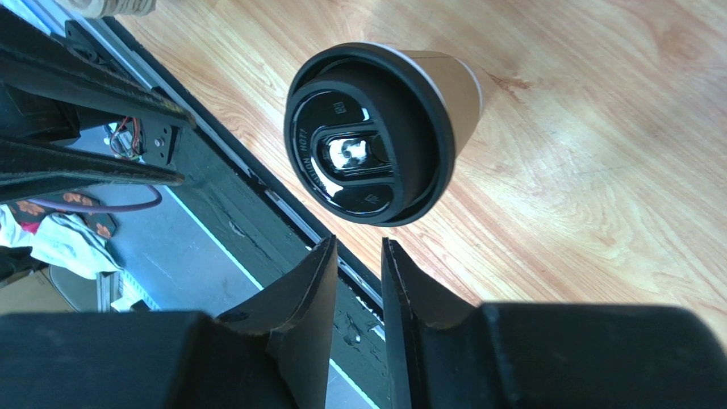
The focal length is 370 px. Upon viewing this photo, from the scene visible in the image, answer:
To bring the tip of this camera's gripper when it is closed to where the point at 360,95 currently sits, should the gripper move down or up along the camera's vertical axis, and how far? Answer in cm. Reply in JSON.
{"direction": "up", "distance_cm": 5.9}

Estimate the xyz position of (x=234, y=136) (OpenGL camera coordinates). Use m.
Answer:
(-0.128, 0.068, -0.376)

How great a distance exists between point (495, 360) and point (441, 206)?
24.8cm

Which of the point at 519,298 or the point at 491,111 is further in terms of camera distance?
the point at 519,298

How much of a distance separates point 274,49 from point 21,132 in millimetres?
254

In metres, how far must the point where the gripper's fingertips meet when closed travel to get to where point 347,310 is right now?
0.26

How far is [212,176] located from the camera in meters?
0.42

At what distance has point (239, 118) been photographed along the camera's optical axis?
0.35 metres

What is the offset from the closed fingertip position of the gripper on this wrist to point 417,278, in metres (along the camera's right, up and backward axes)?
(0.016, -0.003, 0.051)

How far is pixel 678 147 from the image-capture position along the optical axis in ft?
0.60

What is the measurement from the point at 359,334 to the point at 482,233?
19.6 centimetres

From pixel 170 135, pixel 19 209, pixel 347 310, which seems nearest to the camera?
pixel 347 310

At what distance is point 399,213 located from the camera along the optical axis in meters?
0.17

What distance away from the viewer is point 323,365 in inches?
3.94

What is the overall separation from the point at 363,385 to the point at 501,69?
1.206 feet

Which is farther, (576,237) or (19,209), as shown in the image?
(19,209)

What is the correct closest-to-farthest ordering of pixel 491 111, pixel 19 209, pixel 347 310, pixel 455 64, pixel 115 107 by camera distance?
pixel 115 107
pixel 455 64
pixel 491 111
pixel 347 310
pixel 19 209

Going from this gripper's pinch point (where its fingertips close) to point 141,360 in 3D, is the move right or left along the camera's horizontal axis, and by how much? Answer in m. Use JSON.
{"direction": "left", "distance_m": 0.018}

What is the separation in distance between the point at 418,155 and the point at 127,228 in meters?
0.64

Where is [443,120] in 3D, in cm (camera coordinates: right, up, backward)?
(3.4, 3.3, -14.4)

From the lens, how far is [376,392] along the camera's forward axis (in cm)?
41.6

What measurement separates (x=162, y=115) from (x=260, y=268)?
0.31m

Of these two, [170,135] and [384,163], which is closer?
[384,163]

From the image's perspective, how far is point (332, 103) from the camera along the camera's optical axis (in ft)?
0.51

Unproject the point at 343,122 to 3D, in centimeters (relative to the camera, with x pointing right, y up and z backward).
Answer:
(-0.6, 3.4, -15.5)

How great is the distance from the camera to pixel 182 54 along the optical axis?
0.36m

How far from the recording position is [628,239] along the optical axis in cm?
21.4
